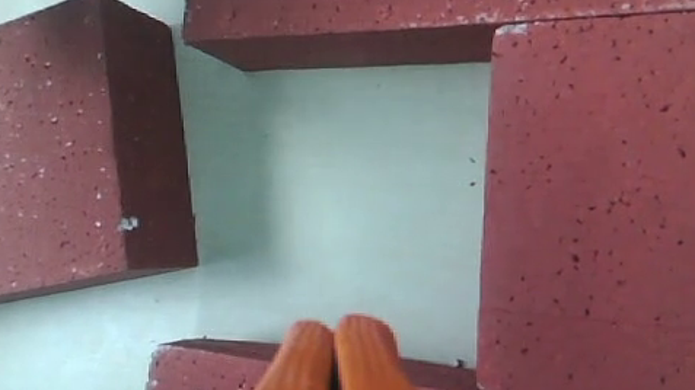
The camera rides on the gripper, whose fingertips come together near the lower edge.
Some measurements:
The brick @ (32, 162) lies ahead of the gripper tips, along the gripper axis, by 15.7 centimetres.
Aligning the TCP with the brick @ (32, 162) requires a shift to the left.
